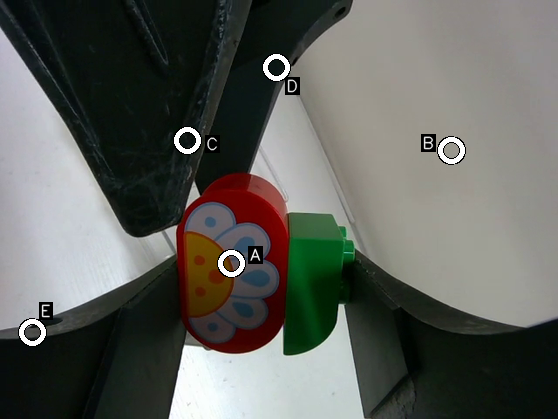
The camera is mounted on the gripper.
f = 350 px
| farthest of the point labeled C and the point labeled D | The point labeled D. |
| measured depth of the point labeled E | 6.4 centimeters. |
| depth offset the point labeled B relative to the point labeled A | 33.8 centimeters. |
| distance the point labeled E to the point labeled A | 6.3 centimeters. |
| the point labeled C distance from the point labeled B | 45.9 centimeters. |
